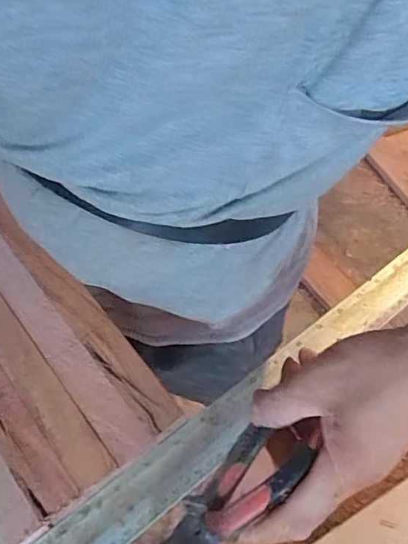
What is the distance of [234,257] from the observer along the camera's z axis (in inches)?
16.62

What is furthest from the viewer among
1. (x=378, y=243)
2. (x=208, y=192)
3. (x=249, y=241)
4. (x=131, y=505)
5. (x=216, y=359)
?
(x=378, y=243)

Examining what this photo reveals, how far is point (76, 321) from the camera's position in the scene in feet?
1.387

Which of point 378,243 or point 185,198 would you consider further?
point 378,243

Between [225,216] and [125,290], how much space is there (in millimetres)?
121

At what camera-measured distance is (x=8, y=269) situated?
17.85 inches

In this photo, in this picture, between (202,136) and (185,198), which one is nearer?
(202,136)

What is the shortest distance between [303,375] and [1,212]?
1.063ft

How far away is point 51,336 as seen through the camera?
0.418 m

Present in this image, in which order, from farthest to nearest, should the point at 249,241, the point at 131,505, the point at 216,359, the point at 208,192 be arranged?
the point at 216,359
the point at 249,241
the point at 131,505
the point at 208,192

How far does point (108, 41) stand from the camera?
0.242 metres

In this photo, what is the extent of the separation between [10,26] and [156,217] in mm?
152

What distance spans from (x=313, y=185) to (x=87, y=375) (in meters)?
0.223

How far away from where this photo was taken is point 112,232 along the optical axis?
0.390m

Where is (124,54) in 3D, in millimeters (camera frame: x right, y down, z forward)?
(-38, -104, 248)

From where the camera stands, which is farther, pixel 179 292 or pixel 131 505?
pixel 179 292

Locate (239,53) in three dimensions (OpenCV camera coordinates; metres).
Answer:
(0.016, -0.100, 0.233)

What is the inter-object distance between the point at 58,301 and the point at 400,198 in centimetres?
145.1

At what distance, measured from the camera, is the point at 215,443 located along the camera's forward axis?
389 mm

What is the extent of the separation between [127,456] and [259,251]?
19.0cm

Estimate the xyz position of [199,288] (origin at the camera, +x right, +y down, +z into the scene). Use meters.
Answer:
(-0.003, 0.013, 0.424)

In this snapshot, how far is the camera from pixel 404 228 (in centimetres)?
159.9

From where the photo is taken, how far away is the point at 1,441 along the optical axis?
14.70 inches
